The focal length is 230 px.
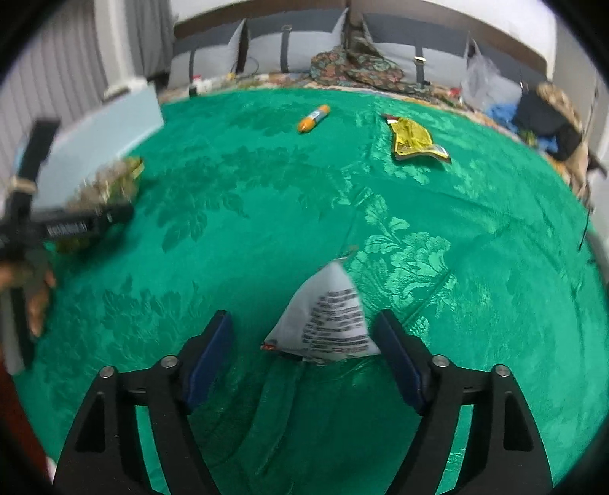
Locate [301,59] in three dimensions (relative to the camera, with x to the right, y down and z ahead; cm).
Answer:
(-0.3, -96.6, 88.5)

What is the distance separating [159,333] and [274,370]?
7.5 cm

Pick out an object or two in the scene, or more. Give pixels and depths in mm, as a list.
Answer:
- yellow packet (415, 139): 234 mm
- orange sausage stick (313, 118): 273 mm
- white triangular packet (331, 316): 98 mm

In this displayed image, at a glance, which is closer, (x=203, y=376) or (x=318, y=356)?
(x=203, y=376)

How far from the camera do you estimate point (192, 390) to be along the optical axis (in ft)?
0.20

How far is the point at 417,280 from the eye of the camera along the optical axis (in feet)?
0.44

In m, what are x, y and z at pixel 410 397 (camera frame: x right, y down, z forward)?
(0.037, 0.050, 0.064)

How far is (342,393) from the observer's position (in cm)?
9.9

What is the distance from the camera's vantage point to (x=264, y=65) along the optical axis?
0.95 meters

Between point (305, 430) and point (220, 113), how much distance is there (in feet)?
1.51

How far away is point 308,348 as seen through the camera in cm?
10.6

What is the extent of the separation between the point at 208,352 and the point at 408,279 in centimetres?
11.9

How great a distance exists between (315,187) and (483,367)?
7.26 inches

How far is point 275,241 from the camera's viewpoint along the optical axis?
0.16 meters

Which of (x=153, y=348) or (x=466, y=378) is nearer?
(x=466, y=378)

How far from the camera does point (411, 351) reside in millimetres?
78

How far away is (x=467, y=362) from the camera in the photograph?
9.9 cm

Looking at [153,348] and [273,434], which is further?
[153,348]
